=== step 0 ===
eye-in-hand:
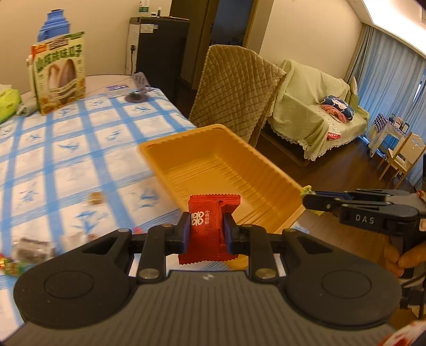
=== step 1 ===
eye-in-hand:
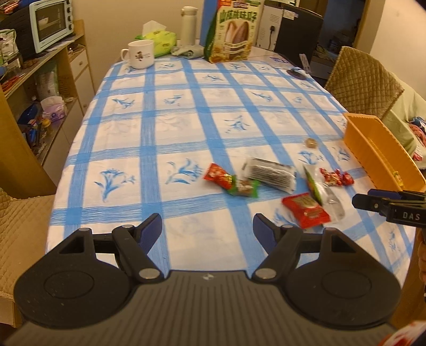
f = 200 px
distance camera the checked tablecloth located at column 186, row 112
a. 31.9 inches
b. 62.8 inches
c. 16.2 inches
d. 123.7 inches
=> c
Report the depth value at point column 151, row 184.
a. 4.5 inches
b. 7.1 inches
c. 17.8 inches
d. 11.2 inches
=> d
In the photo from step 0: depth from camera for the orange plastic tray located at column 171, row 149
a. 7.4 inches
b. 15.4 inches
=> b
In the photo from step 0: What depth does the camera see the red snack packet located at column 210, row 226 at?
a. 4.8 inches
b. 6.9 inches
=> a
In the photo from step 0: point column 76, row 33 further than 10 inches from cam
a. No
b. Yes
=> b
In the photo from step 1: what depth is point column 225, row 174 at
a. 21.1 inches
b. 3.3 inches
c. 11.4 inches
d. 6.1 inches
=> c
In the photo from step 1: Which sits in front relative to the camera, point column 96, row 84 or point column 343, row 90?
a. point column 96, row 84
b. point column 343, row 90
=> b
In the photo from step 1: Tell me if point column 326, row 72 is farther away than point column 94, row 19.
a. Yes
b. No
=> a
